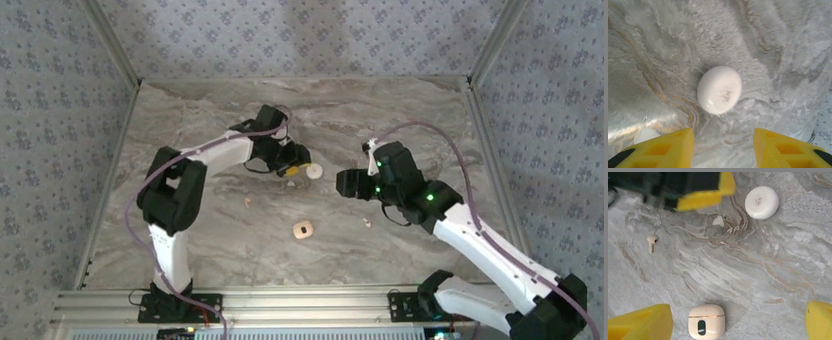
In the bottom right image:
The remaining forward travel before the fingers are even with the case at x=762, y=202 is 21 cm.
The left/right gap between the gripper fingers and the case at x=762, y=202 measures 3 cm to the right.
